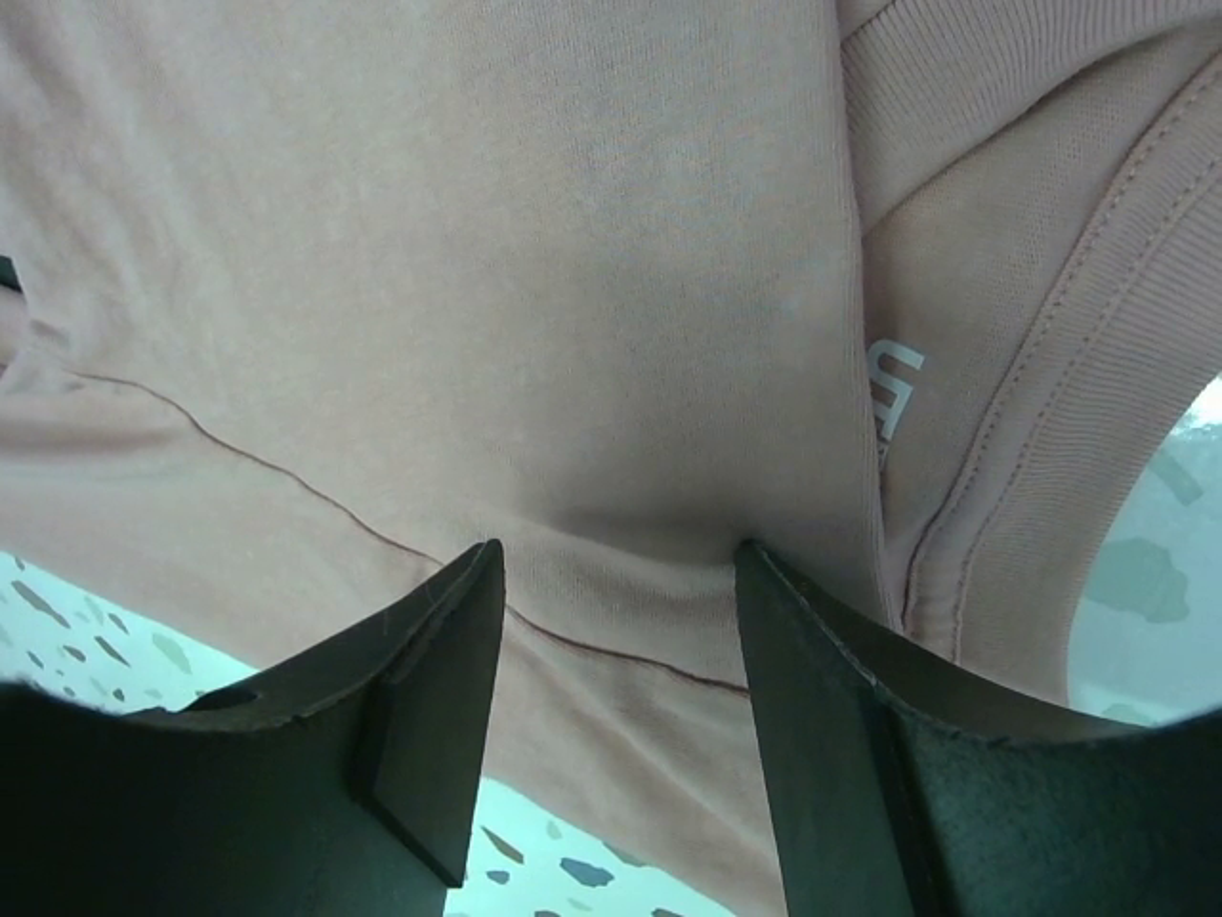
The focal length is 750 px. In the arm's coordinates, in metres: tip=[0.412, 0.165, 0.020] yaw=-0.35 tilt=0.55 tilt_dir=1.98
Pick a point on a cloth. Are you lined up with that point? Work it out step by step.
Cloth: at (631, 287)
Where the gripper would land: (629, 547)
Error right in the image ≈ 0.002 m
Error up in the image ≈ 0.054 m
Image right, in the arm's axes = (cos(yaw), sin(yaw)) = (cos(-0.35), sin(-0.35)) = (0.939, -0.343)
Image up, in the arm's axes = (-sin(yaw), cos(yaw)) = (0.343, 0.939)
Move = error right × image right + error up × image up = 0.002 × (0.939, -0.343) + 0.054 × (0.343, 0.939) = (0.020, 0.050) m
Target = tip + move = (0.412, 0.165) + (0.020, 0.050) = (0.432, 0.215) m
Length of the move = √(0.020² + 0.050²) = 0.054 m
Lined up (within 0.02 m)? 0.054 ≥ 0.02, so no
